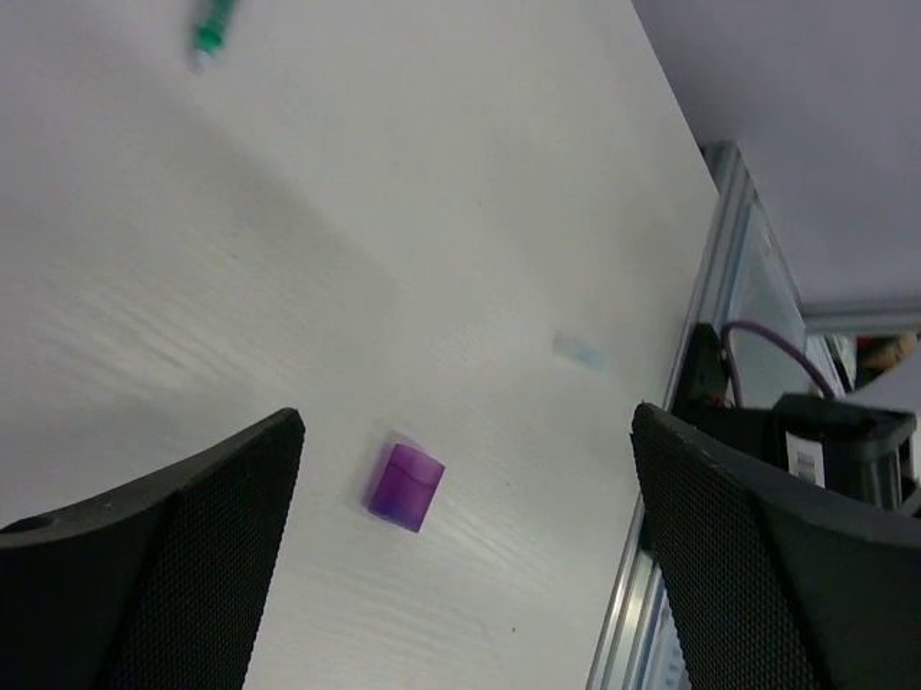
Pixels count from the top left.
> If motion from the tiny purple pen cap at (410, 477)'s position to the marker at (209, 32)'s position continued one more equal step, would it end up to the right or left of the marker at (209, 32)? Return JSON.
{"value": "left"}
> In a mirror-image copy of the picture, is the tiny purple pen cap at (410, 477) farther right than the marker at (209, 32)? Return JSON.
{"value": "no"}
